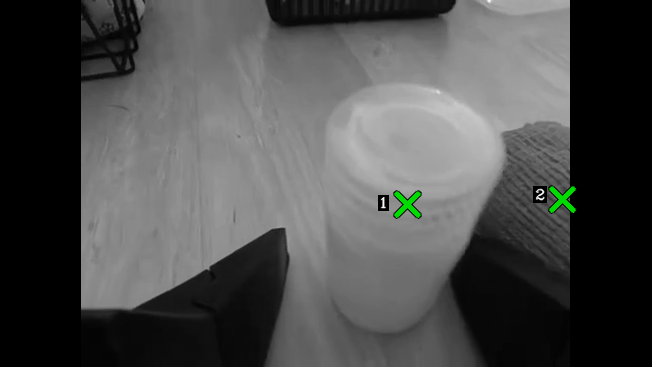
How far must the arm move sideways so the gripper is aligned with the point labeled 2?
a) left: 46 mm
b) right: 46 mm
b
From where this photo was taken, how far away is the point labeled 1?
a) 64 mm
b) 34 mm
a
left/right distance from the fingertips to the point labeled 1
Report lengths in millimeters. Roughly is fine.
Right: 4 mm.
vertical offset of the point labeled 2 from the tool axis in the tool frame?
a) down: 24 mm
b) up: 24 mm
b
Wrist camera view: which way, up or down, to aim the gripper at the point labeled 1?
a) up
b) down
a
